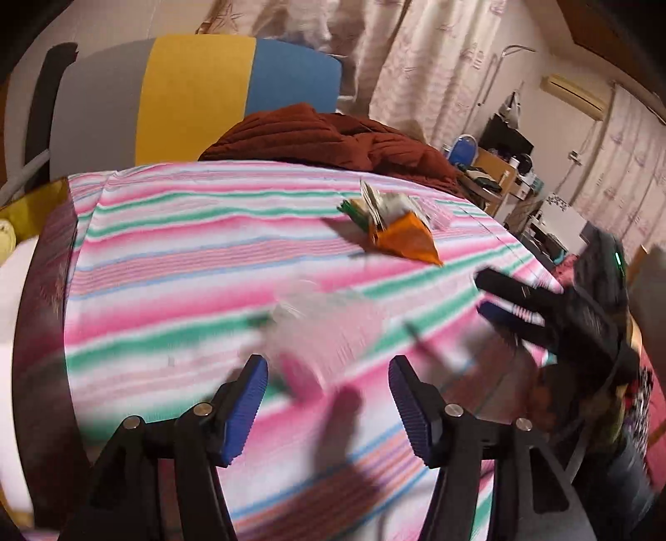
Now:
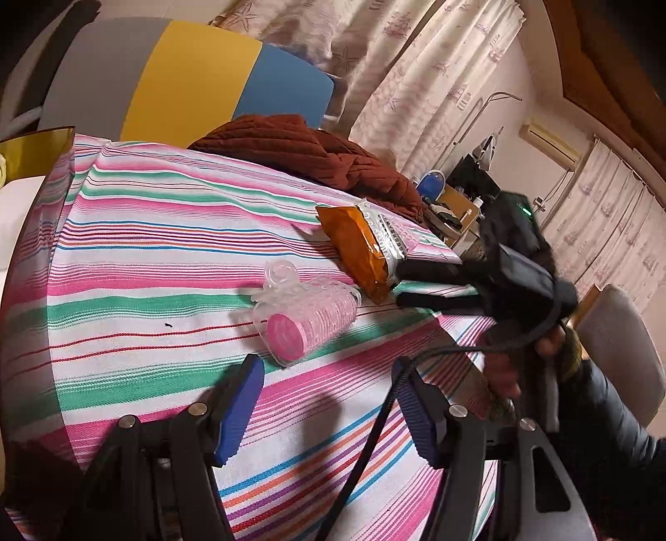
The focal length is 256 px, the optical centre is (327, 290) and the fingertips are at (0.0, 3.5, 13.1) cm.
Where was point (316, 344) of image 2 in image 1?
[333, 369]
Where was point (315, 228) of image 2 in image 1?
[337, 221]
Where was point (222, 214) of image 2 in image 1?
[230, 227]
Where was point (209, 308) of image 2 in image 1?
[212, 337]
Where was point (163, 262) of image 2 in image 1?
[166, 294]
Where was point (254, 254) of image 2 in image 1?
[263, 268]
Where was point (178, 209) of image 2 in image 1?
[182, 232]
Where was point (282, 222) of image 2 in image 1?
[298, 222]
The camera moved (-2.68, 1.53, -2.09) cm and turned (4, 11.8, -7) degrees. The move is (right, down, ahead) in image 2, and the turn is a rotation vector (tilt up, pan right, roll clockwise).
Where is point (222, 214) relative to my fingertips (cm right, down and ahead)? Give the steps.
In image 1: (230, 227)
Lens distortion: small
Without the rotation = (230, 227) rotated by (-4, -11.8, 7) degrees = (175, 225)
Shift in x = 175 - 222 = -47 px
Pixels from centre = 175 - 327 = -152 px
Depth = (focal length × move right - pixels from centre × move ahead) / shift = (256 × (-2.68) - (-152) × (-2.09)) / (-47) = (-686.08 - 317.68) / (-47) = -1003.76 / (-47) = 21.4 cm
Right of the camera ≈ -9.5 cm
Down from the camera ≈ -7.0 cm
From the fingertips = (right, down, depth) - fingertips = (-9.5, -7.0, 21.4) - (0.0, 3.5, 13.1) = (-9.5, -10.5, 8.3) cm
Would closing now pinch that exact spot? no
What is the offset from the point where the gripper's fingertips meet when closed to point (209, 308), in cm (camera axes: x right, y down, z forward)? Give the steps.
In image 1: (212, 337)
Lens distortion: small
Without the rotation = (212, 337) rotated by (-4, -11.8, 7) degrees = (132, 343)
Shift in x = 132 - 209 = -77 px
Pixels from centre = 132 - 327 = -195 px
Depth = (focal length × move right - pixels from centre × move ahead) / shift = (256 × (-2.68) - (-195) × (-2.09)) / (-77) = (-686.08 - 407.55) / (-77) = -1093.63 / (-77) = 14.2 cm
Right of the camera ≈ -7.0 cm
Down from the camera ≈ 1.1 cm
From the fingertips = (right, down, depth) - fingertips = (-7.0, 1.1, 14.2) - (0.0, 3.5, 13.1) = (-7.0, -2.4, 1.1) cm
Would closing now pinch that exact spot? no
